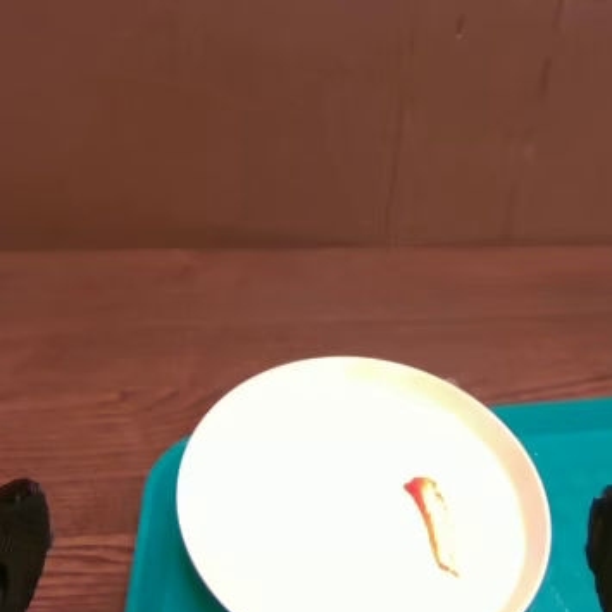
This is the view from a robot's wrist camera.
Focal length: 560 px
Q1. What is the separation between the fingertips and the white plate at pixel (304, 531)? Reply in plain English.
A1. About 8.1 inches from the white plate at pixel (304, 531).

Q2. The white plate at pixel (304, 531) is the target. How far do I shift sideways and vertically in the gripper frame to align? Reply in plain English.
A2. In the gripper frame, pointing the fingers straight at the white plate at pixel (304, 531) calls for a shift of 0.3 inches left and 6.0 inches down.

